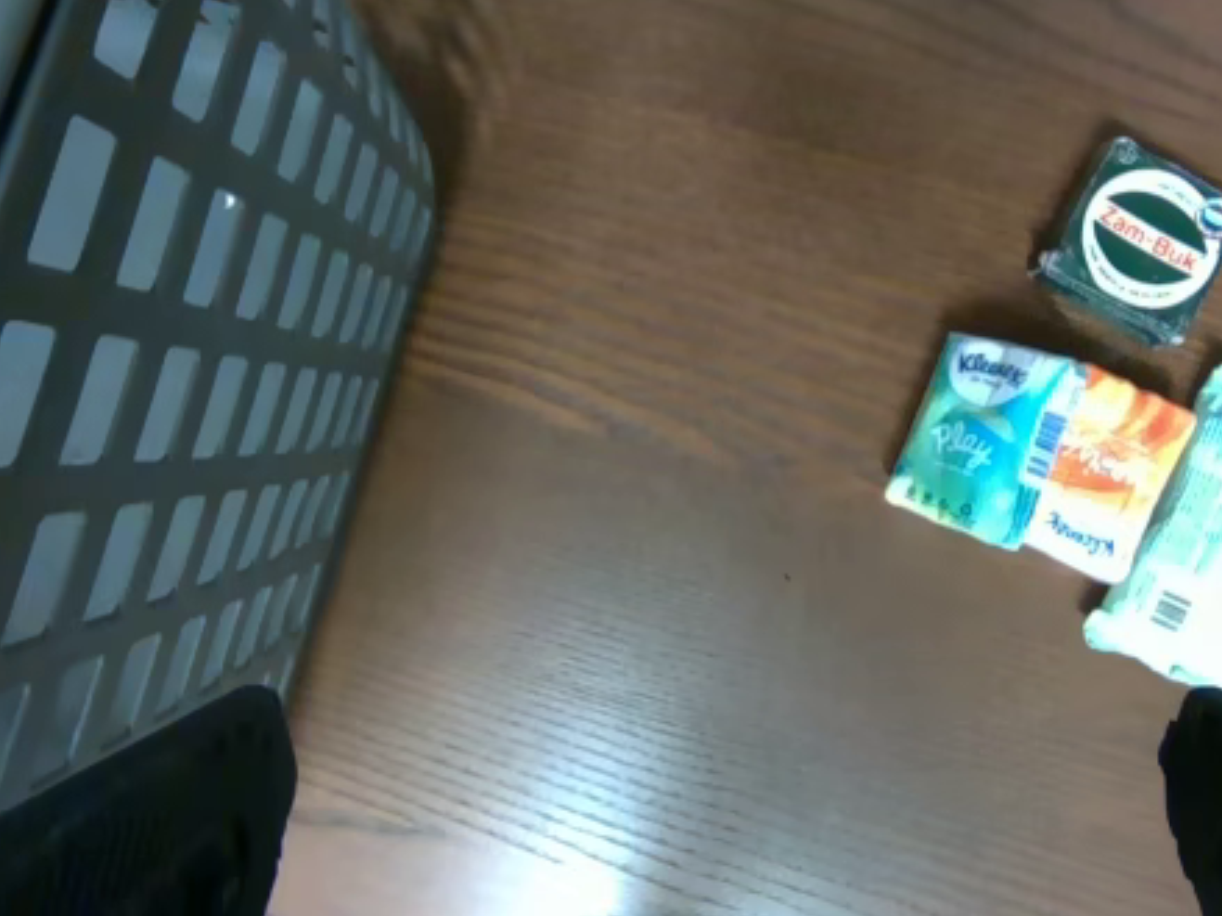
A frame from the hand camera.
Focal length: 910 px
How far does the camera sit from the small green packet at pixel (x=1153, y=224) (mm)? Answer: 358 mm
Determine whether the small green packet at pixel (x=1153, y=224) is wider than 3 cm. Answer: Yes
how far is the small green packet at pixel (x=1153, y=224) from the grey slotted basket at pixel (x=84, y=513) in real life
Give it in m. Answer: 0.363 m
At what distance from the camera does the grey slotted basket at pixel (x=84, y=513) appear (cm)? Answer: 18.8 cm
